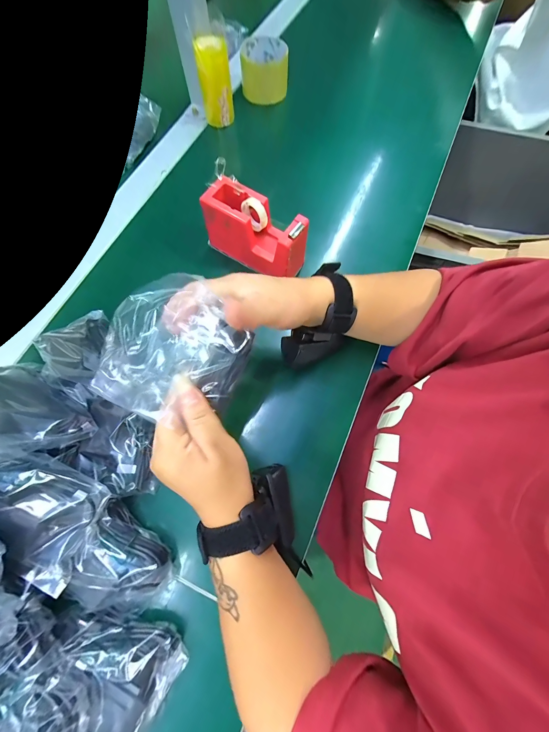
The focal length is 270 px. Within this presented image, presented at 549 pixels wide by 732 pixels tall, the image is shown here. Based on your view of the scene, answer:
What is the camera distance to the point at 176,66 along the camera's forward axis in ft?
1.501

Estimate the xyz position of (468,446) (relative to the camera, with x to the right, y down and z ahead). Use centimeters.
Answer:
(13.7, 5.7, 19.3)

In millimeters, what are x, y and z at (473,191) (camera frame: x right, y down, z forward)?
(581, -508, 795)

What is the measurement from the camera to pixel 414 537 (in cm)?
20.6

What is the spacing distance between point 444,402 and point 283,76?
2.092 ft

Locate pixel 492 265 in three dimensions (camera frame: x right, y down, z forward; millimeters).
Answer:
(205, -94, 257)

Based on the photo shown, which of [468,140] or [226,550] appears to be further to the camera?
[468,140]

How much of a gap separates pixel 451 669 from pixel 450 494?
0.305 ft

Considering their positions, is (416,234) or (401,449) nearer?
(401,449)

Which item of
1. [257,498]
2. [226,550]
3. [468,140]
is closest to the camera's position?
[226,550]

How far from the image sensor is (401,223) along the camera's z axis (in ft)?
1.380

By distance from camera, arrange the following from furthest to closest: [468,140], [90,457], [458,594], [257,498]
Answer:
[468,140], [90,457], [257,498], [458,594]

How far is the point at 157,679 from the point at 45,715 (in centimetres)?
7.5

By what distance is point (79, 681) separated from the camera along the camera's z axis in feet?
0.691

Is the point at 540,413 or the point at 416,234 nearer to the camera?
the point at 540,413

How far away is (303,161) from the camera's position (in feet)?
4.425

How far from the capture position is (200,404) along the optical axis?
8.00 inches

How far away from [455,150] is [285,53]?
0.482 m

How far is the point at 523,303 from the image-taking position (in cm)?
18.4

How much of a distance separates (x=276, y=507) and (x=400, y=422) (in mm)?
140

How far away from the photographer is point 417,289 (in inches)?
11.17

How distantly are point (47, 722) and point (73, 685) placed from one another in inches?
0.77

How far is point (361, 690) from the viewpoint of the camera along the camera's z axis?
0.605 ft
